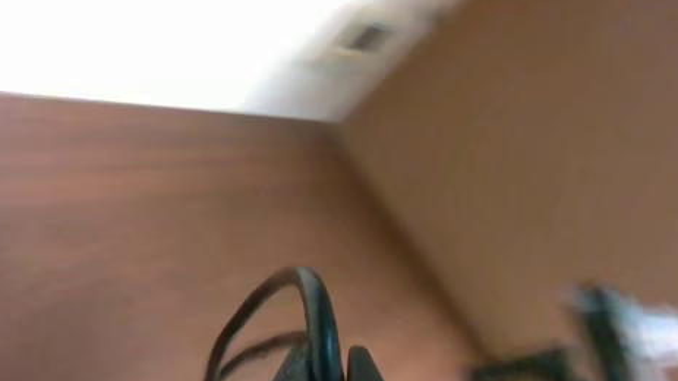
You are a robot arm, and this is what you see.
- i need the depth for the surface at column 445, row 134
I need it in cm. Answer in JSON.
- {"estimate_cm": 94.0}
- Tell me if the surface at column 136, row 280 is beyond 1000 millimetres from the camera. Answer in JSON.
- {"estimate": false}
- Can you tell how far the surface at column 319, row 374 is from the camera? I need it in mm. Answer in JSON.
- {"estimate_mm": 80}
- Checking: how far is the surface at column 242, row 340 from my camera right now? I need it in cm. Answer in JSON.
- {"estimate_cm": 52.2}
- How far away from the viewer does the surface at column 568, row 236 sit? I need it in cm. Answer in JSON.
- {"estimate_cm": 82.7}
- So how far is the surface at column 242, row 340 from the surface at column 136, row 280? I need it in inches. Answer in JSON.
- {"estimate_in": 5.1}
